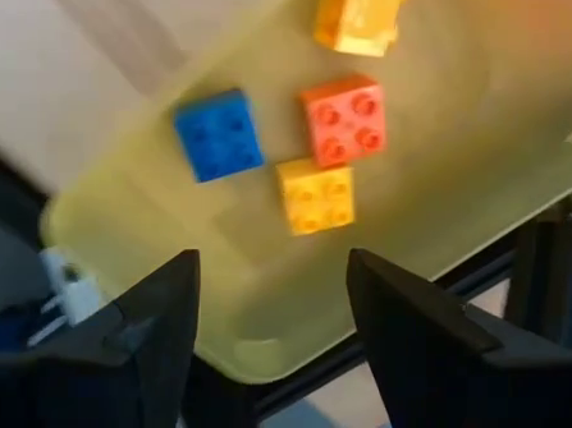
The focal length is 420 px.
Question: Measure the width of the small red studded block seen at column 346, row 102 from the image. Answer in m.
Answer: Somewhere near 0.032 m.

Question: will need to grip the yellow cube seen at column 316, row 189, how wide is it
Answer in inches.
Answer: 1.3 in

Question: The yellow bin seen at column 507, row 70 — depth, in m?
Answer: I'd say 0.192 m.

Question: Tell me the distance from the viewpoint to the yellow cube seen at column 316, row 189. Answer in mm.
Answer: 193 mm from the camera.

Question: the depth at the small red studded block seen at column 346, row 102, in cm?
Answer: Estimated at 17.7 cm.

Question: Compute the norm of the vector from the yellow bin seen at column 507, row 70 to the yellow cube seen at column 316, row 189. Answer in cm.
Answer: Roughly 10.5 cm in a straight line.

